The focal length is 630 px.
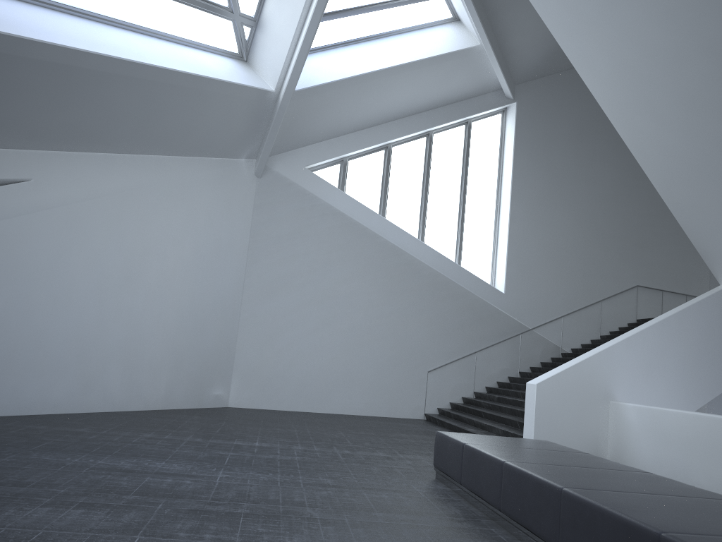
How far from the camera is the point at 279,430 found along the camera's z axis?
1101 cm

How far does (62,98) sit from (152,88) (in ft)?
5.46

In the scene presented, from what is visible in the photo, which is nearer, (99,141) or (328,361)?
(99,141)

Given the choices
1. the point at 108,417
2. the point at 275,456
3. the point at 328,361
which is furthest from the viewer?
the point at 328,361

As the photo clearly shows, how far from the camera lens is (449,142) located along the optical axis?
60.9 ft

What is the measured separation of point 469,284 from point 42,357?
442 inches

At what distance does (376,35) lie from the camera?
15.6 m

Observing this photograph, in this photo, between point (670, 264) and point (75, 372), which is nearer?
point (75, 372)

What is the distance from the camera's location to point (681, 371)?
12244 millimetres

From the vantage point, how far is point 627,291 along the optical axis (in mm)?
20060

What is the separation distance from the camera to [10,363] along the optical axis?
9527mm

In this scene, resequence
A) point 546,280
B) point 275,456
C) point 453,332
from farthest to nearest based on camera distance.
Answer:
1. point 546,280
2. point 453,332
3. point 275,456

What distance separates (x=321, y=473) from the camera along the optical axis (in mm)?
7266

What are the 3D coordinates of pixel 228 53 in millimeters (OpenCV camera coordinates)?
(-2808, -4606, 13282)

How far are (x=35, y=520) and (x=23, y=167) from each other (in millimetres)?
7055

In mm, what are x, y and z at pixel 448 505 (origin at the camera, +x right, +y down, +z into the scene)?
(874, 2333, 6223)

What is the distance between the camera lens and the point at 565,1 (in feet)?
33.3

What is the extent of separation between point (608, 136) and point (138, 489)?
18.9 metres

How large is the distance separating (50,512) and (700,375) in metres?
12.1

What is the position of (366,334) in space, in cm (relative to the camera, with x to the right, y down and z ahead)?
(14, 165, 1621)

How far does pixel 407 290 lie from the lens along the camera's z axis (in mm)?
16821

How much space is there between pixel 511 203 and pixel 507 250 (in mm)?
1413

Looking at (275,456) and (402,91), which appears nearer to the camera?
(275,456)
